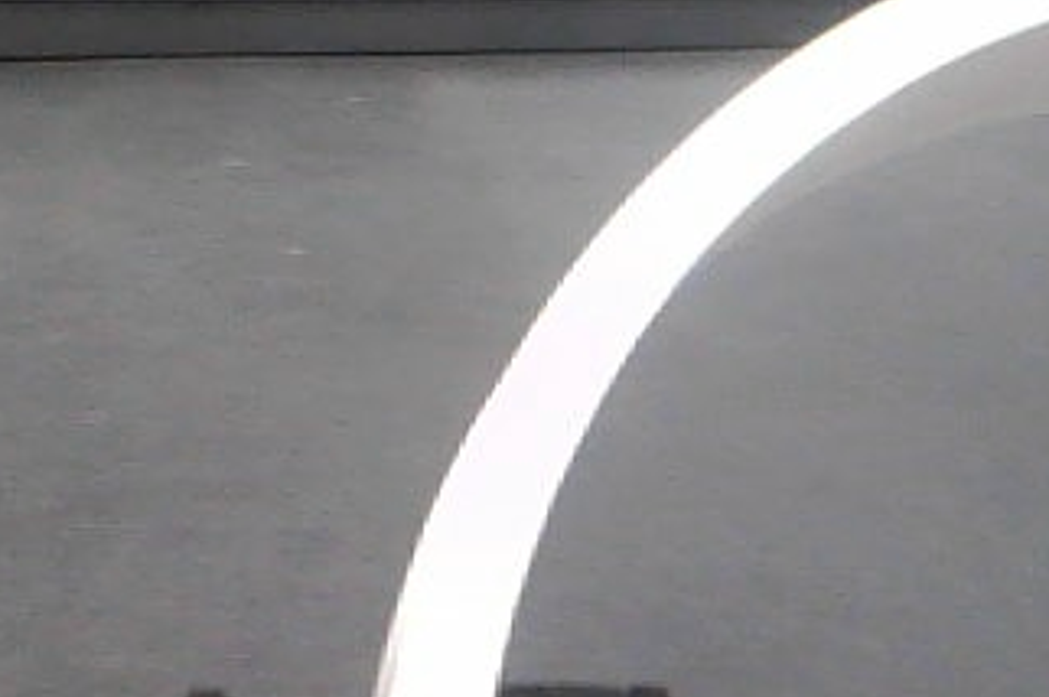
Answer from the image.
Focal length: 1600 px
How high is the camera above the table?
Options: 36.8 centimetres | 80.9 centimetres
36.8 centimetres
